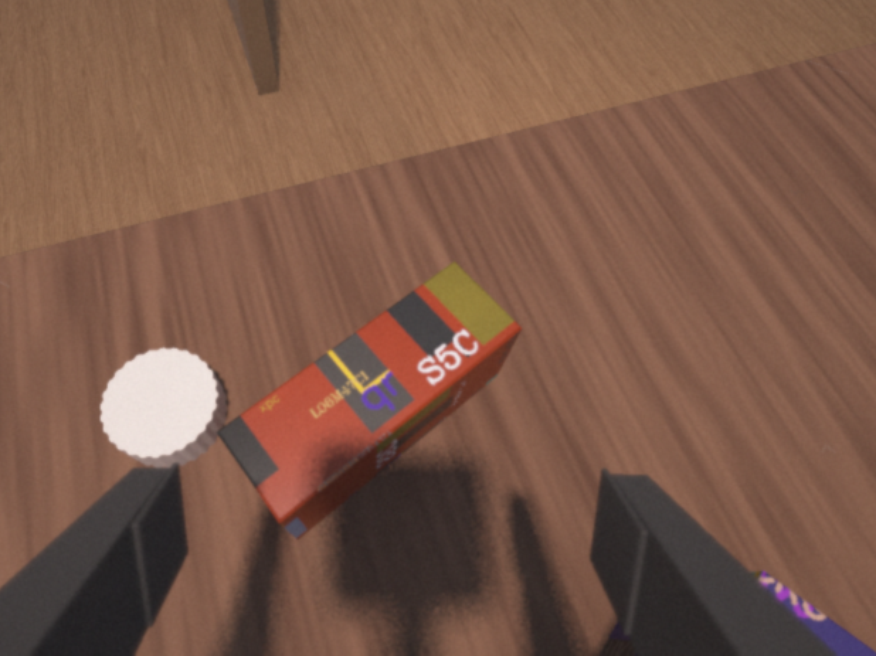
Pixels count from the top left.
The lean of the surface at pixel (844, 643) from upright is 90°.
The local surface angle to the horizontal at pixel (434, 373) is 0°.
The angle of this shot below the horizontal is 64°.
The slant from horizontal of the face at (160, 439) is 0°.
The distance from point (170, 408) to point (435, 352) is 9 cm.
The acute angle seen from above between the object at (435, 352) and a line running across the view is 42°.
